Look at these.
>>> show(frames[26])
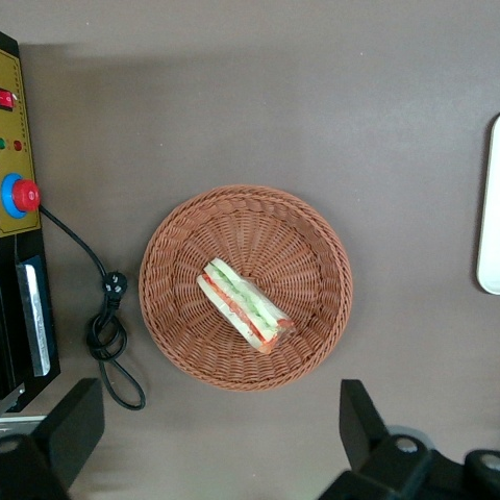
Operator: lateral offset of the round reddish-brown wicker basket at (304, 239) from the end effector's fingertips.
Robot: 85 millimeters right.
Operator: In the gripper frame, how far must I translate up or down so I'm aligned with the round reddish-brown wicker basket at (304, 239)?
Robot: 6 millimeters up.
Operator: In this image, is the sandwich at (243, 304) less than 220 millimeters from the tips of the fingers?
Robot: No.
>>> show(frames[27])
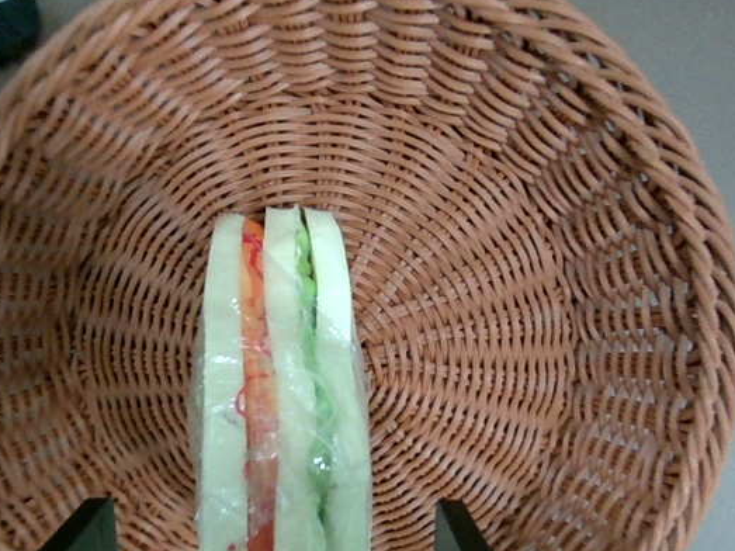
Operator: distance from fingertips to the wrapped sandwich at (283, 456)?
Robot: 23 millimeters.
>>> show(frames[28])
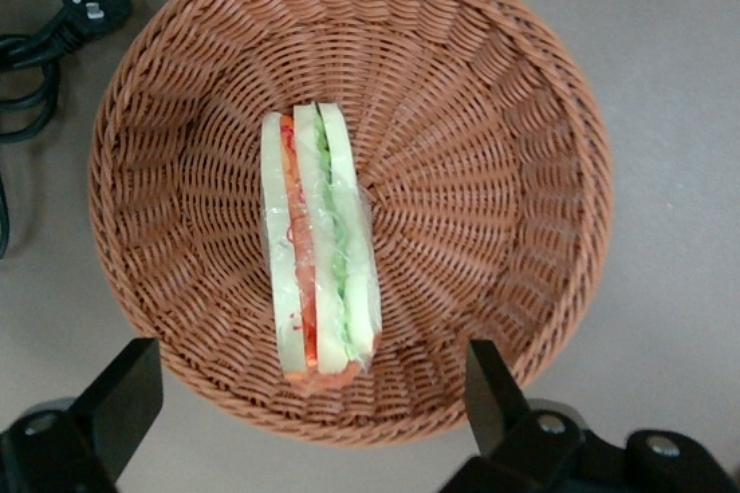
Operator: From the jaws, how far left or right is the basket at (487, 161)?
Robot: 92 millimeters right.
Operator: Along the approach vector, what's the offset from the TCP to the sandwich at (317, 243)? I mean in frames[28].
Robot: 93 millimeters.
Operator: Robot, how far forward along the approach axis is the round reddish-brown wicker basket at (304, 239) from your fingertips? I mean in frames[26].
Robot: 420 millimeters.
